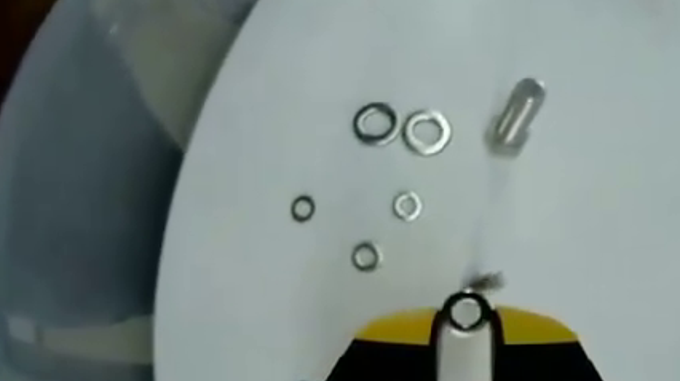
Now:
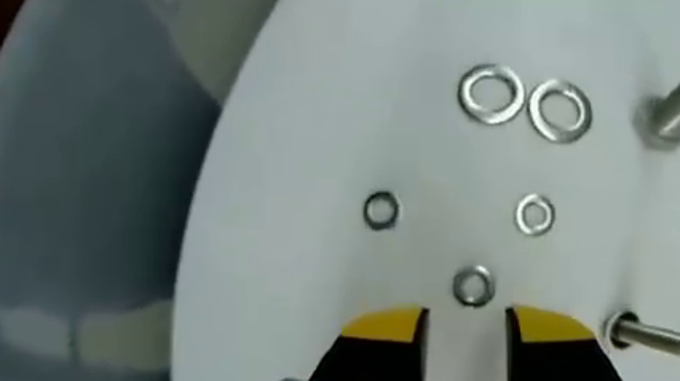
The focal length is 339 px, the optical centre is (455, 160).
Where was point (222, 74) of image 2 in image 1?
[186, 115]
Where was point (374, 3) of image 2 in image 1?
[297, 59]
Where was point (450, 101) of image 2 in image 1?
[349, 130]
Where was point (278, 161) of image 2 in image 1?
[233, 180]
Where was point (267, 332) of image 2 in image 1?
[229, 303]
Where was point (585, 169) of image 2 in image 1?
[444, 172]
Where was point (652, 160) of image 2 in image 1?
[497, 162]
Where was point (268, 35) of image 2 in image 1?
[220, 85]
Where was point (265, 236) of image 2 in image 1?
[226, 233]
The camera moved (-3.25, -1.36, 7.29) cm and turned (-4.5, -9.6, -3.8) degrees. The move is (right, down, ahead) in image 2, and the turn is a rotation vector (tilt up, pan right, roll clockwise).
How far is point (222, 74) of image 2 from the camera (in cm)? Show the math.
In image 1: (186, 115)
Lens distortion: too large to triangulate
Depth by eye: about 20.1 cm
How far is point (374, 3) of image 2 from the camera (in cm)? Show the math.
In image 1: (297, 59)
Lens distortion: too large to triangulate
Depth by eye: about 19.9 cm
